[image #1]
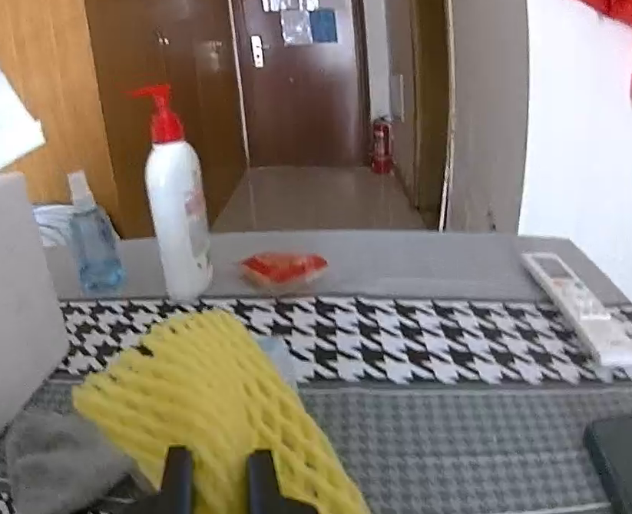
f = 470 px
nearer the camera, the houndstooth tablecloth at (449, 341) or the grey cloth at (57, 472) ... the grey cloth
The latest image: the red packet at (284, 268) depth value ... 437 mm
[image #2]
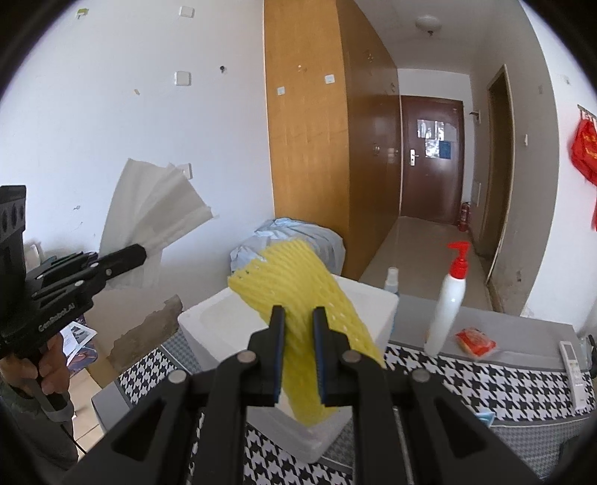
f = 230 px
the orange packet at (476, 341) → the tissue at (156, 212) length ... 494 mm
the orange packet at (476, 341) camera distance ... 296 mm
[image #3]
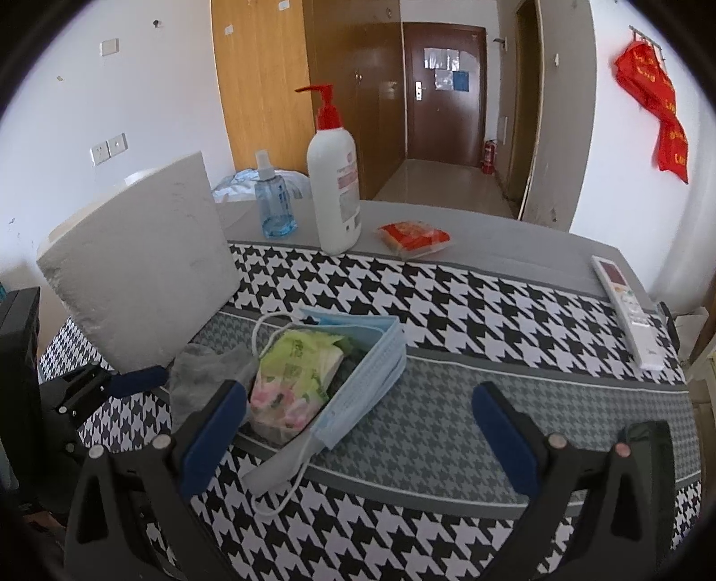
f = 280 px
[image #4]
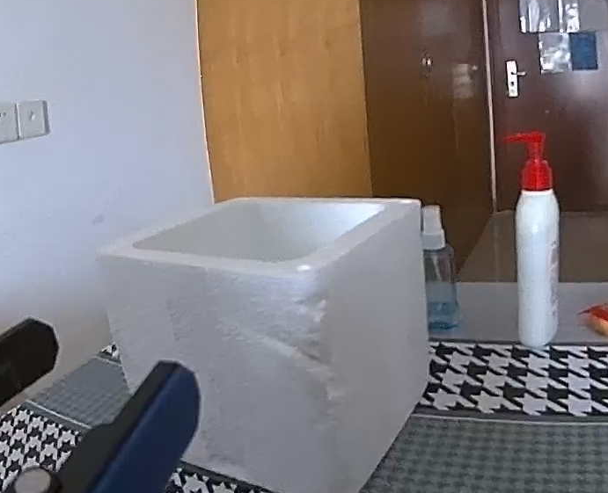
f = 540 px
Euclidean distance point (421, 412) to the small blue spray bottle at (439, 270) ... 165 mm
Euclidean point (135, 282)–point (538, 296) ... 336 mm
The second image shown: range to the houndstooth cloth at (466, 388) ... 240 mm
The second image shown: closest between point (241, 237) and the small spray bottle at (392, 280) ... the small spray bottle at (392, 280)
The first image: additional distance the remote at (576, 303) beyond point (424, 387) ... 70 mm
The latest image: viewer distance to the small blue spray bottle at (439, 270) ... 518 mm
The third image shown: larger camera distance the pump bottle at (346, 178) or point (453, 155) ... point (453, 155)
